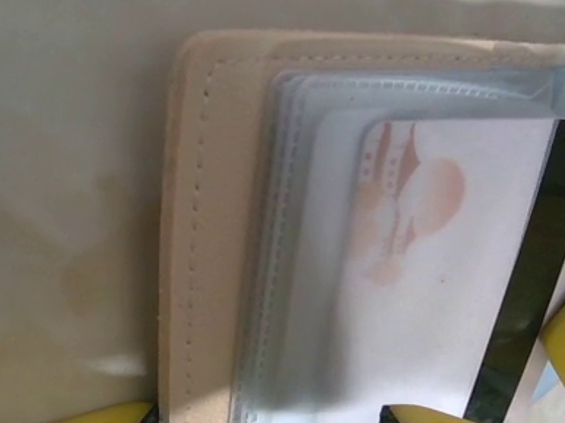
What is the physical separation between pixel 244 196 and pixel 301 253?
1.3cm

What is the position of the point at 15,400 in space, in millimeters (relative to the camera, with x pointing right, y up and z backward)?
(-36, -26, -76)

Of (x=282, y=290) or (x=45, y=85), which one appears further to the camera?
(x=282, y=290)

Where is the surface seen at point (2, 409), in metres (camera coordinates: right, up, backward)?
(-0.037, -0.026, -0.075)

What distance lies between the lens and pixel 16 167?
0.07 m

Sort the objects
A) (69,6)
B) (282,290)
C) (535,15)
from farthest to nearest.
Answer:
(535,15)
(282,290)
(69,6)

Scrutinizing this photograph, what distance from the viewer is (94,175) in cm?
7.1

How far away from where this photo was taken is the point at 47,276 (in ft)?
0.24

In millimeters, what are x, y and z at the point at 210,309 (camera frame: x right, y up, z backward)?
(-10, -14, -81)

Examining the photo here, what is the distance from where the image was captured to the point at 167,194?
0.07 metres

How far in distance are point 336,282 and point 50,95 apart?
49 millimetres

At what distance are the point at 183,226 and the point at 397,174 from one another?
34mm

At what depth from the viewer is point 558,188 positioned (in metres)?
0.11

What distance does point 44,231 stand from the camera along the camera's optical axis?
0.07m

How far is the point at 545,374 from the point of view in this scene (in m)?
0.13

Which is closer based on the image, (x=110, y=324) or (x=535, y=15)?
(x=110, y=324)

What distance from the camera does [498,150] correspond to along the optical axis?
0.330ft

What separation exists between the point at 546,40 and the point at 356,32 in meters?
0.06

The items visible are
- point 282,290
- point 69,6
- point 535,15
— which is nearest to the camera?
point 69,6

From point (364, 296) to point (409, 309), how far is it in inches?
0.50

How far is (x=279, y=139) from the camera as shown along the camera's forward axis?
0.248ft

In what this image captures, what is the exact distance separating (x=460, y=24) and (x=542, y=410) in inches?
6.38

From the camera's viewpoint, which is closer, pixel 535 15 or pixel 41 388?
pixel 41 388
